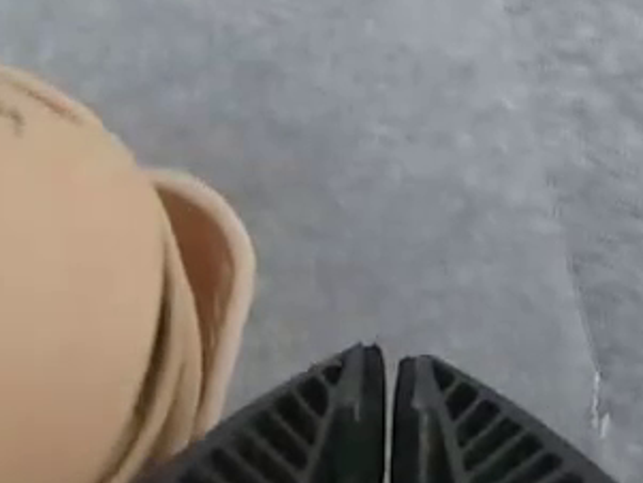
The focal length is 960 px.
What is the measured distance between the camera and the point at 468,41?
37.4cm

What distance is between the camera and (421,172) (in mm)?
343

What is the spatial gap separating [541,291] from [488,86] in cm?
8.8

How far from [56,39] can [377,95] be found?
113mm

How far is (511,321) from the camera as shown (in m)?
0.318

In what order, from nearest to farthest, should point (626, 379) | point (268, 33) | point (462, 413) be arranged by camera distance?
1. point (462, 413)
2. point (626, 379)
3. point (268, 33)

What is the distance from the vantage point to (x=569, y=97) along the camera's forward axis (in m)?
0.367

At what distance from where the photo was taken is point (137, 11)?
1.189 feet

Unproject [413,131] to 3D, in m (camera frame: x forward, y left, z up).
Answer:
(0.351, -0.033, 0.040)

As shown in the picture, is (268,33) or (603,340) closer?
(603,340)

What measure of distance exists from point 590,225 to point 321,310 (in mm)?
104

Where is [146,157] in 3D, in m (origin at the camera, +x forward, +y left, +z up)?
(0.336, 0.058, 0.029)

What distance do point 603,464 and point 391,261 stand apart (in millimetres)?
95

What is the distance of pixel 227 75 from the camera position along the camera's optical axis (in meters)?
0.354

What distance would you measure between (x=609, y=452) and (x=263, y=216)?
137mm

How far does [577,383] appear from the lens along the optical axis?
31.0cm

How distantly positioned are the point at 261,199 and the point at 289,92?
46 mm

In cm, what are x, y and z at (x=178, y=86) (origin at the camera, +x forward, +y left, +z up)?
(34.9, 5.0, 5.5)

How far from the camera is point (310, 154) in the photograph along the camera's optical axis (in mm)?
342

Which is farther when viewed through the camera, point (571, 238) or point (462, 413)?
point (571, 238)

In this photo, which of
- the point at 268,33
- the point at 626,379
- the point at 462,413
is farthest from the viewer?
the point at 268,33

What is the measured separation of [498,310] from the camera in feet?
1.046
